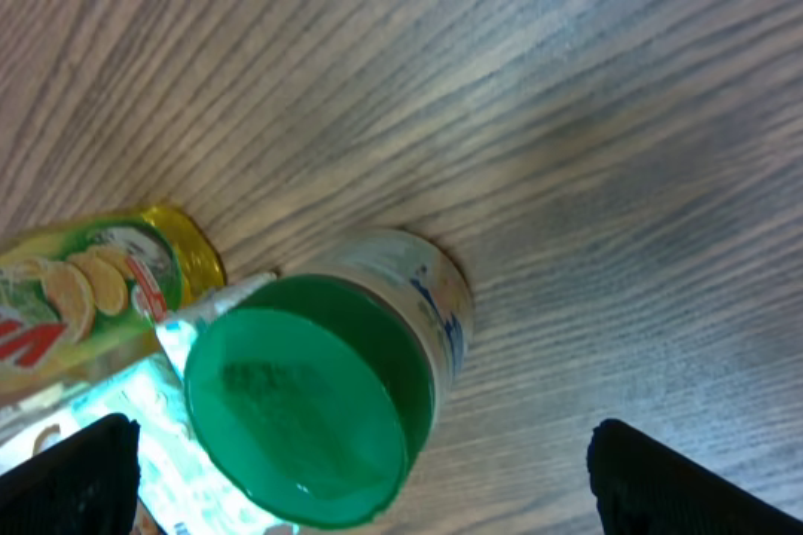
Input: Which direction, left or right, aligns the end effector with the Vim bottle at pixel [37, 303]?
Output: left
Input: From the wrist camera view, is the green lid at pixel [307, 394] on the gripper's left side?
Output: Yes
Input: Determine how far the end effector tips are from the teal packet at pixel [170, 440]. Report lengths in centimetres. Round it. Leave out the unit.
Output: 18
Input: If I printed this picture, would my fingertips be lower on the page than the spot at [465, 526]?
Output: No
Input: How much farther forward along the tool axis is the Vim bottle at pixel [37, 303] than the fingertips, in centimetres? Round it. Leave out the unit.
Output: 6
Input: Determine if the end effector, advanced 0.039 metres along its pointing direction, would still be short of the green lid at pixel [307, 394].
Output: No
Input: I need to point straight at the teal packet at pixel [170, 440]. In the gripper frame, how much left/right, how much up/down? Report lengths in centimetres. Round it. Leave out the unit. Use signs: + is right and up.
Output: (-10, -11)
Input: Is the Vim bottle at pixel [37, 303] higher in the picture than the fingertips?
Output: Yes
